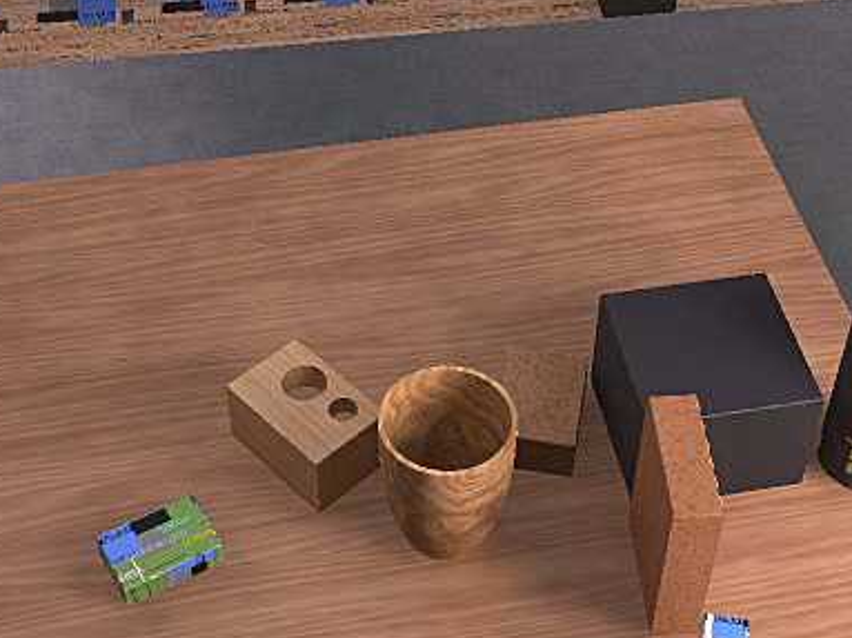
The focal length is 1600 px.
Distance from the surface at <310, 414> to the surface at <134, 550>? 0.117 m
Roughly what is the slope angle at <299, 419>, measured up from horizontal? 0°
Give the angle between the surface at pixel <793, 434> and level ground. 90°
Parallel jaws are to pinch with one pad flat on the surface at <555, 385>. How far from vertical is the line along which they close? 0°
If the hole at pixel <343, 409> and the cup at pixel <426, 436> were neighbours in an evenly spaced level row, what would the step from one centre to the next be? 0.072 m
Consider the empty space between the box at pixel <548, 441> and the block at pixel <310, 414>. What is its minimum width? 0.057 m
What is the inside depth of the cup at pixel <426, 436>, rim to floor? 0.087 m
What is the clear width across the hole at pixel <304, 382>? 0.026 m
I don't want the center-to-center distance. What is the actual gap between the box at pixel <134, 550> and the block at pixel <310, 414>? 0.048 m
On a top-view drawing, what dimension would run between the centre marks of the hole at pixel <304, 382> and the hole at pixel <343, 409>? 0.029 m
